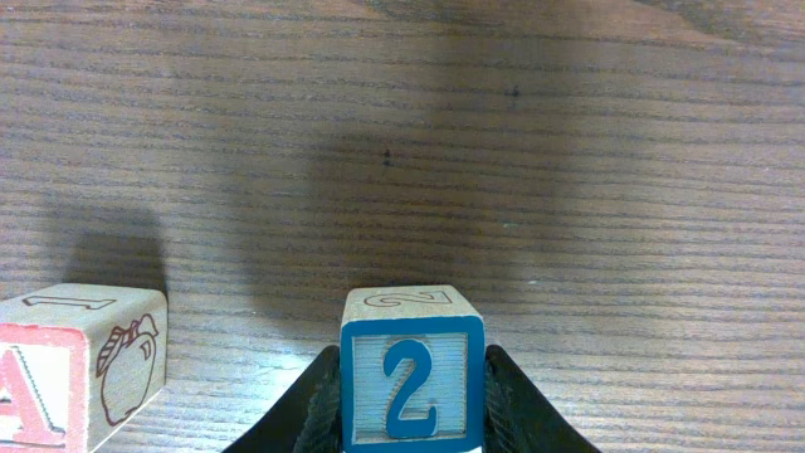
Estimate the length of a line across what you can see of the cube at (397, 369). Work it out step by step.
Actual size ≈ 2.7 cm
Opposite edges: (341, 369), (482, 369)
Size in the image = 482 - 341 = 141 px
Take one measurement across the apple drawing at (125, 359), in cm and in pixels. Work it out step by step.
Actual size ≈ 2.3 cm
Opposite edges: (119, 421), (129, 325)
Size in the image = √((129 - 119)² + (421 - 325)²) = 97 px
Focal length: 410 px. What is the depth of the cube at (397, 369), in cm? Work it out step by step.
Depth = focal length × actual size / size in the image = 410 × 2.7 / 141 = 7.9 cm
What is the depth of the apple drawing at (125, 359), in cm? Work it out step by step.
Depth = focal length × actual size / size in the image = 410 × 2.3 / 97 = 9.7 cm
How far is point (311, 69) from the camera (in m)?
0.106
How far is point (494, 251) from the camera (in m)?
0.113
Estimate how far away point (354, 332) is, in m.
0.079
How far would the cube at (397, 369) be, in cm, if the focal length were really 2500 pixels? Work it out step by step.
Depth = focal length × actual size / size in the image = 2500 × 2.7 / 141 = 47.9 cm
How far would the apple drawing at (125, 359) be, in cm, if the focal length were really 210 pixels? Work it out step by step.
Depth = focal length × actual size / size in the image = 210 × 2.3 / 97 = 5.0 cm
